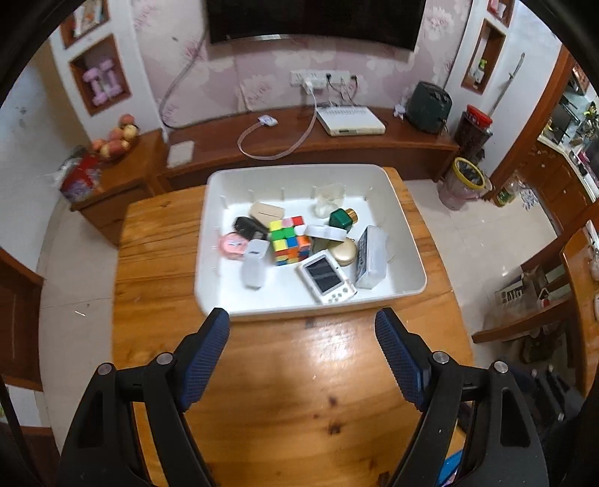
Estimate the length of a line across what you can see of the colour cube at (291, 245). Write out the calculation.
Real size: about 7.2 cm
Edges: (285, 218), (295, 262)
Apparent size = sqrt((295 - 285)^2 + (262 - 218)^2) = 45 px
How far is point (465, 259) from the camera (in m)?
1.148
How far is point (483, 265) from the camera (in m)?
1.134
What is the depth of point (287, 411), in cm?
27.2
